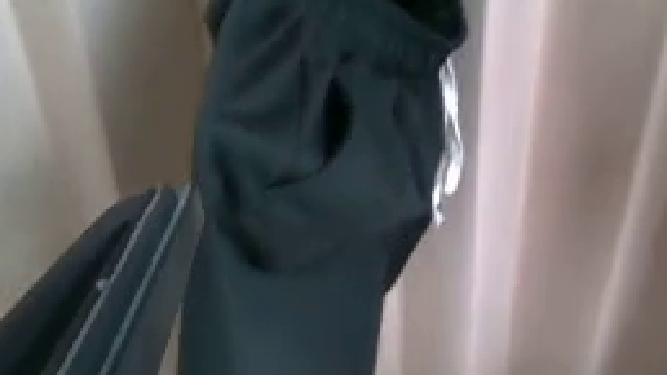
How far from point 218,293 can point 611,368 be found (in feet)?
3.241

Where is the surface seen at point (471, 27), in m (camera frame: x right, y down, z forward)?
(0.135, -0.156, 0.819)

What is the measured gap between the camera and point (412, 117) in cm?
55.5

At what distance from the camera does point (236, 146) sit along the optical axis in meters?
0.405

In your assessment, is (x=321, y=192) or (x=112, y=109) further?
(x=112, y=109)

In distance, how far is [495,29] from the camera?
2.701 ft

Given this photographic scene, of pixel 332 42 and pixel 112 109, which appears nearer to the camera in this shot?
pixel 332 42

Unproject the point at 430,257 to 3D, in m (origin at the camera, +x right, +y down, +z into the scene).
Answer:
(0.121, 0.086, 1.042)

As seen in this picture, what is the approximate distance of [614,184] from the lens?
98.0 cm

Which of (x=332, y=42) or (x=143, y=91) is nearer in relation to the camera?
(x=332, y=42)

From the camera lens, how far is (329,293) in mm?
515

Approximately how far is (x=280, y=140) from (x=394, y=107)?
0.376 ft

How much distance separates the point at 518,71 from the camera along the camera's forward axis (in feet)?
2.871

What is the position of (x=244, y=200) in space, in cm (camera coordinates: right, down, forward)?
(-4.2, 0.6, 42.2)

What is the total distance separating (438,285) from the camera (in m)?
1.065

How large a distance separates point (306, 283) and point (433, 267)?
22.94 inches

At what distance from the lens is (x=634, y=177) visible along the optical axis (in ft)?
3.144

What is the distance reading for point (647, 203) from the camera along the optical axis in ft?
3.378

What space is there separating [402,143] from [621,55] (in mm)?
472

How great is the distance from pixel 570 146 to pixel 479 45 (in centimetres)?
22.8

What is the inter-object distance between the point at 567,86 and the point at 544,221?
201 millimetres
